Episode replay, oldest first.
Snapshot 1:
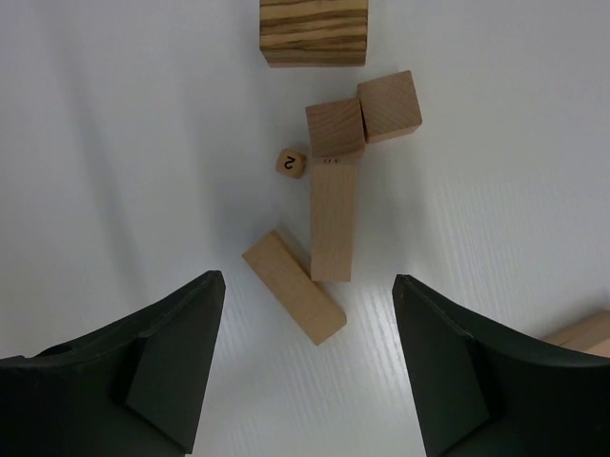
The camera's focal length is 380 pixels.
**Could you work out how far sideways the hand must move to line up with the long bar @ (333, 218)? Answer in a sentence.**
The lateral shift required before the jaws line up with the long bar @ (333, 218) is 0.6 in right.

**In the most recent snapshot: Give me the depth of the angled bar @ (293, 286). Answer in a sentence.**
The angled bar @ (293, 286) has a depth from the camera of 9.0 in.

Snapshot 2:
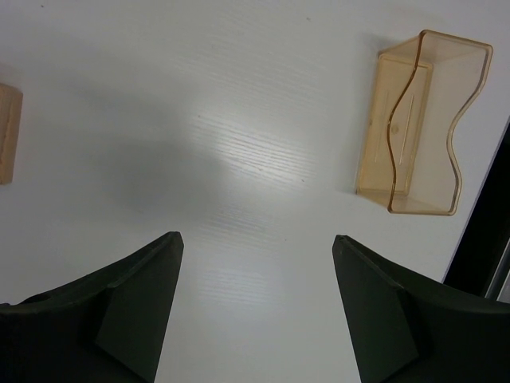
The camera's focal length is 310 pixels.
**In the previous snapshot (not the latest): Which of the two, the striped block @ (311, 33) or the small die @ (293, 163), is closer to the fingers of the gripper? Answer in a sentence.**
Between the striped block @ (311, 33) and the small die @ (293, 163), the end effector is closest to the small die.

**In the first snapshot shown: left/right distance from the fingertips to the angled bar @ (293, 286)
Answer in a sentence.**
Relative to the jaws, the side-to-side position of the angled bar @ (293, 286) is 0.3 in left.

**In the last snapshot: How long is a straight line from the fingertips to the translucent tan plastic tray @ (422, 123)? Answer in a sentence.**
Measured at the fingertips, my distance to the translucent tan plastic tray @ (422, 123) is 11.5 in.

